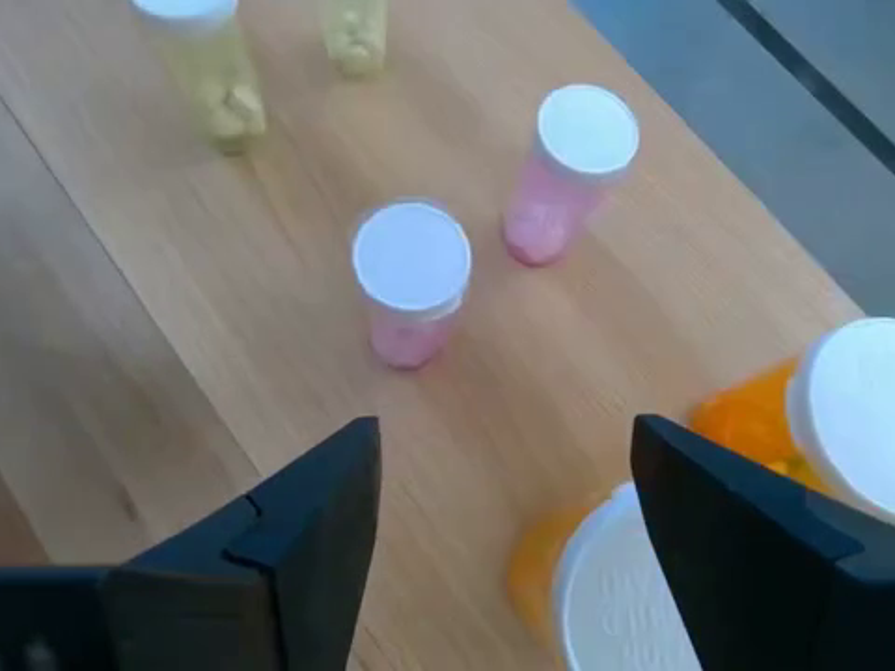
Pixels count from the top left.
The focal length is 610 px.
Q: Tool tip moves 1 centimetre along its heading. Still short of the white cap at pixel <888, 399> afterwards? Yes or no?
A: yes
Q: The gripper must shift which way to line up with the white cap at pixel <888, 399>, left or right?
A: right
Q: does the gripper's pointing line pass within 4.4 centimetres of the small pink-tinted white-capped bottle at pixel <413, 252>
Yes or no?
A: yes
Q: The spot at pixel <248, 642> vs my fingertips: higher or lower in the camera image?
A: lower
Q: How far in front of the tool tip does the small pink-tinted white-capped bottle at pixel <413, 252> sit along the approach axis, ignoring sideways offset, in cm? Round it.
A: ~3 centimetres
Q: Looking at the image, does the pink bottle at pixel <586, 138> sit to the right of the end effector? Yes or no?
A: yes
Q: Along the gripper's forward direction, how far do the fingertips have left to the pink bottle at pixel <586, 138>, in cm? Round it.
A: ~6 centimetres
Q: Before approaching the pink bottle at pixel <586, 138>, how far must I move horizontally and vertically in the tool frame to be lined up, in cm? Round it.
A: 2 centimetres to the right and 5 centimetres up
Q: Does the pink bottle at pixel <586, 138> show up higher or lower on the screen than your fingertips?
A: higher
